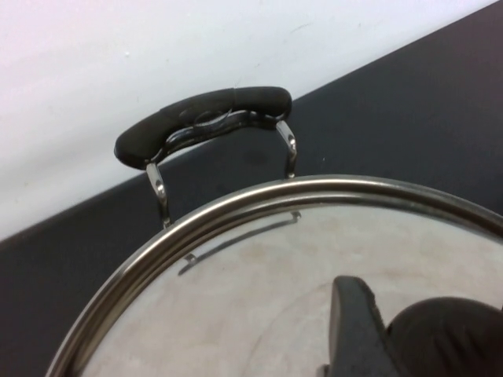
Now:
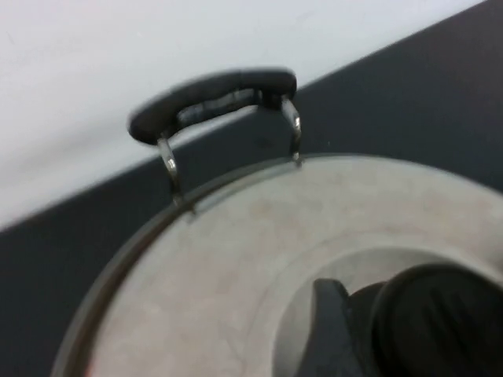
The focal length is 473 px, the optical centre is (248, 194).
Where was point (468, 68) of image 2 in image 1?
[470, 79]
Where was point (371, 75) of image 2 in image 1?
[370, 85]
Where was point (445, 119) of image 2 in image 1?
[447, 133]
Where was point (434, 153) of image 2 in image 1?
[436, 169]
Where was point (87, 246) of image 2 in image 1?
[72, 268]
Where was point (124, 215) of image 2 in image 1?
[112, 234]
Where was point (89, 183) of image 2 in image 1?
[75, 200]
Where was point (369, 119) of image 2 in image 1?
[368, 133]
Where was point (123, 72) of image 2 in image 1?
[110, 85]
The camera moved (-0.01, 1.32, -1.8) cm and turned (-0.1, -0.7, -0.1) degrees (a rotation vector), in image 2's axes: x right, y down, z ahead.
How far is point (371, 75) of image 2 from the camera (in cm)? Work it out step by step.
In image 1: (370, 85)
Lens distortion: small
With the camera's turn undone = (370, 85) rotated by (0.1, 0.7, 0.1) degrees = (376, 84)
Parallax in y = 84 - 75 = 9 px, too small to triangulate
Depth ≈ 45.3 cm
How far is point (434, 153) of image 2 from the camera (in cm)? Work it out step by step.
In image 1: (436, 169)
Lens distortion: small
With the camera's turn undone = (436, 169) rotated by (0.1, 0.7, 0.1) degrees = (443, 168)
Parallax in y = 168 - 153 = 15 px
Pixels from centre = 168 - 194 = -26 px
Depth = (focal length · move down - pixels from centre · move ahead) / parallax = (473 · 1.32 - (-26) · (-1.8)) / 15 = (624.36 - 46.8) / 15 = 577.56 / 15 = 38.5 cm
